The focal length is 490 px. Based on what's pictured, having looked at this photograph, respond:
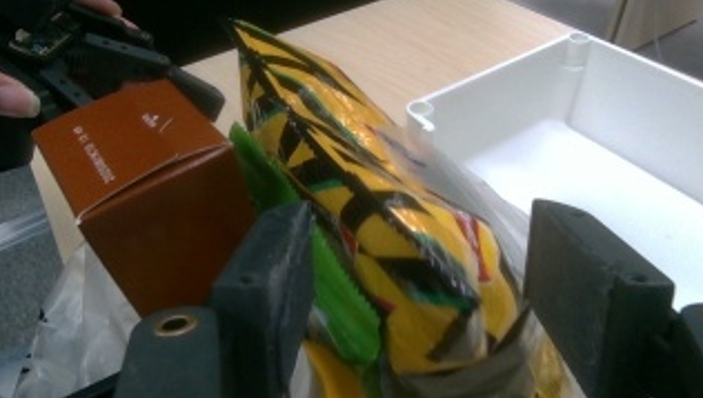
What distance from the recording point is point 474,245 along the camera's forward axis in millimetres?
140

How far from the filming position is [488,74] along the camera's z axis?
37.1 cm

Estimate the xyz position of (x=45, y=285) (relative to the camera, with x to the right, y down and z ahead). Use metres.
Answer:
(-0.725, 0.207, 1.179)

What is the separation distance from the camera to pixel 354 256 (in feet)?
0.485

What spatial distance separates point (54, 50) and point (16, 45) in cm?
1.8

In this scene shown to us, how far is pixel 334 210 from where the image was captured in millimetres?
152

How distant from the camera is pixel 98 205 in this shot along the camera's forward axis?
136mm

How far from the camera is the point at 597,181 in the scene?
0.388m

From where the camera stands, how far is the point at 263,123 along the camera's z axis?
0.186 m

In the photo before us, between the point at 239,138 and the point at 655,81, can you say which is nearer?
the point at 239,138

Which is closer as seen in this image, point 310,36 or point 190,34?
point 310,36

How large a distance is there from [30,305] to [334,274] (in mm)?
1242

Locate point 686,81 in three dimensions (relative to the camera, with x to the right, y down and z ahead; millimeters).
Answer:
(249, -88, 345)

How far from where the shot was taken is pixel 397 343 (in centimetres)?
14.3

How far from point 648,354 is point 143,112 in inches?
6.11

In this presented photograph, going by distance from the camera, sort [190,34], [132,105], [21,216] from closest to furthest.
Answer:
[132,105]
[190,34]
[21,216]

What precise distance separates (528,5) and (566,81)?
1909 mm

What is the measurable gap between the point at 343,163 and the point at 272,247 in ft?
0.240

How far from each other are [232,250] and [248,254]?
0.319 ft

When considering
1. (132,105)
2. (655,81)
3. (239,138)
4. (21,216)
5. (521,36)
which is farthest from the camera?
(21,216)

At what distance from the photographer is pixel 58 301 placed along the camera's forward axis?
28.3 cm

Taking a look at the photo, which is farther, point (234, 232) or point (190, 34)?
point (190, 34)

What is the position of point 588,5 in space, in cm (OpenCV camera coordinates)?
(103.0, -84.1, 204.4)
